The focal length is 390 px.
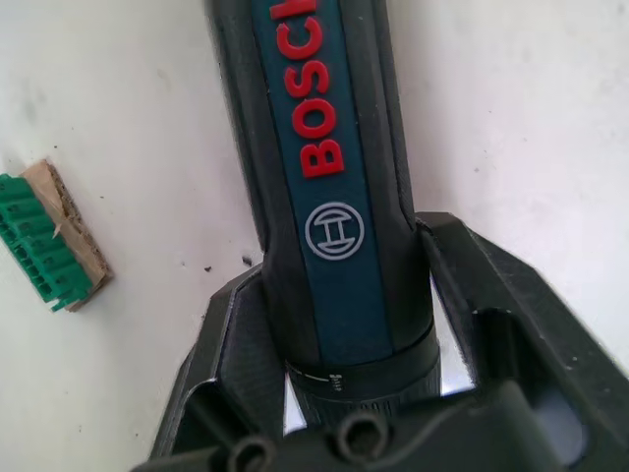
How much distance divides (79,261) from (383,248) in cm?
10.9

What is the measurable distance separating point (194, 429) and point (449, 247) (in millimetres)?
54

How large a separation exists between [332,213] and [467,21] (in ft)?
0.205

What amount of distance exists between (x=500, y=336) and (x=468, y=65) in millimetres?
69

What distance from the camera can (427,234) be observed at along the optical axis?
79 millimetres

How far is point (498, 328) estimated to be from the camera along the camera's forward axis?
61 mm

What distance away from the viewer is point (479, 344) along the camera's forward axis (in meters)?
0.064

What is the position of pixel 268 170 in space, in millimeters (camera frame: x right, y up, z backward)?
(-9, 12, -73)

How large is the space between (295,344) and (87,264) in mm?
87

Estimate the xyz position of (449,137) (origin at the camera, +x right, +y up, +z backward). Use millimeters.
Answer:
(35, 25, -101)

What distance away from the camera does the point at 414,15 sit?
0.095 m

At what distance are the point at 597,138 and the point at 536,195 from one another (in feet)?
0.065

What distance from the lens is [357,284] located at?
0.252 ft

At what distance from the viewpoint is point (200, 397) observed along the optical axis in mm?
62

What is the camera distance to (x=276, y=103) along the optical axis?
0.069 m

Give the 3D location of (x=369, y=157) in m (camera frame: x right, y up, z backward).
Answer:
(0.010, 0.014, -0.071)

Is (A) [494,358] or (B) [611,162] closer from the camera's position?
(A) [494,358]

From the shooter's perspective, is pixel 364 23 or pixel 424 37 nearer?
pixel 364 23

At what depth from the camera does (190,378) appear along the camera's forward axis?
64 mm

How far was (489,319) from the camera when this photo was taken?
0.061m
